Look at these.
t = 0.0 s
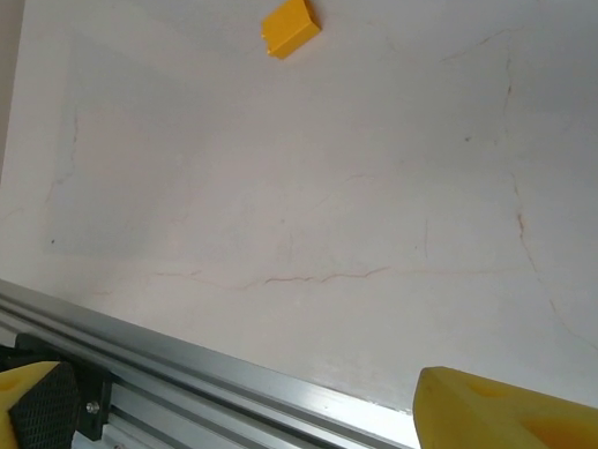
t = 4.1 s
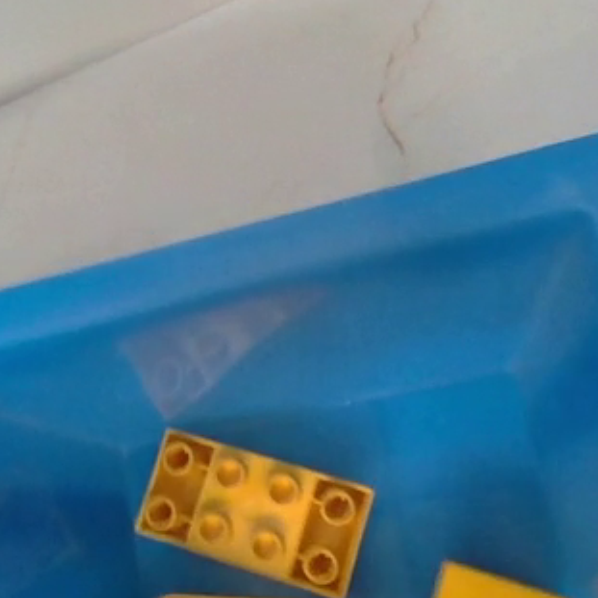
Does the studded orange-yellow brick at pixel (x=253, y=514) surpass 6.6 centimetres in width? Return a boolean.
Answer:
False
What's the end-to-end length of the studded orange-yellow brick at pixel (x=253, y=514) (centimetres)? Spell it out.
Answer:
Six centimetres
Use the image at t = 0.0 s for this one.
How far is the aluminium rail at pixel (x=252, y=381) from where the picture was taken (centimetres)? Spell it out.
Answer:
Thirty-five centimetres
